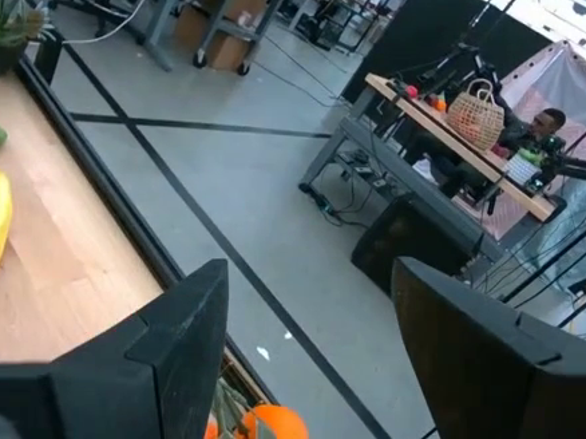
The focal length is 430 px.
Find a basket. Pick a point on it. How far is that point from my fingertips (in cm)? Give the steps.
Where the fingertips would meet: at (310, 273), depth ≈ 10.9 cm
Basket: at (475, 115), depth ≈ 235.5 cm
Forward = object depth − fingertip depth = 235.5 − 10.9 = 224.6 cm
Right of the fingertips ≈ 112.7 cm
Down from the fingertips ≈ -48.1 cm
Distance = √(forward² + right² + down²) = √(224.6² + 112.7² + (-48.1)²) = 255.9 cm
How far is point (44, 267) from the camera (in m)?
0.39
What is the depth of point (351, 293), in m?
2.21
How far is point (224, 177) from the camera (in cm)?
241.6
